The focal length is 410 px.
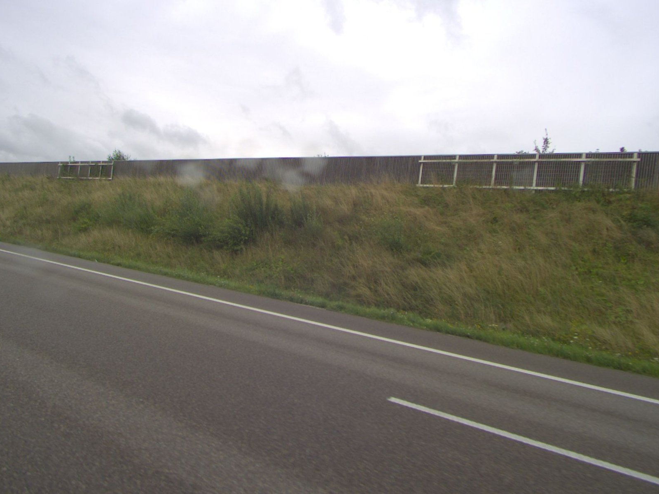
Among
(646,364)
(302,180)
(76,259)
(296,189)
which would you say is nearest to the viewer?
(646,364)

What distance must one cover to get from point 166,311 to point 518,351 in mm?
8245

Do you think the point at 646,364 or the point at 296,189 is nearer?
the point at 646,364

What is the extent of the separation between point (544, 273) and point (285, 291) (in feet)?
32.1

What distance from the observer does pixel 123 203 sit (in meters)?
29.8

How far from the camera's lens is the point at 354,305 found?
52.2 feet

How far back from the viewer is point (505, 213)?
765 inches

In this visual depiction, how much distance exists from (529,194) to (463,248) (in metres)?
5.29

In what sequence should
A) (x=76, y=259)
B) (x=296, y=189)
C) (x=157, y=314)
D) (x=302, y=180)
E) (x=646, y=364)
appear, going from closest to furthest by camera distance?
(x=157, y=314) → (x=646, y=364) → (x=76, y=259) → (x=296, y=189) → (x=302, y=180)

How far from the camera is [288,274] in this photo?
18362 millimetres

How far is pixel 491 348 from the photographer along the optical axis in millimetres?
9796

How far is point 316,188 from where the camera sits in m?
26.0

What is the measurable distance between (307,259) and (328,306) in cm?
508

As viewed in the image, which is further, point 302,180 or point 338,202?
point 302,180

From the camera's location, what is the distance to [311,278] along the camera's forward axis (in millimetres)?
17812

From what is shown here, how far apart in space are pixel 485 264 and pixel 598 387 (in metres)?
9.71

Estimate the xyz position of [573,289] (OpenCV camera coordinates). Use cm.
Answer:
(867, 147, 1493)

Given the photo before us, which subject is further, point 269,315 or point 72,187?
point 72,187

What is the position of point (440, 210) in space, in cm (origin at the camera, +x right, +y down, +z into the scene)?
(579, -186, 2181)

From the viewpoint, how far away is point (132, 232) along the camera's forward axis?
87.1ft

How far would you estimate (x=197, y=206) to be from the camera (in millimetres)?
25648

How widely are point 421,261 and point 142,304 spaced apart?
39.0ft

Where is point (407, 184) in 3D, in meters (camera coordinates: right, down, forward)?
(4.62, -3.59, 24.65)
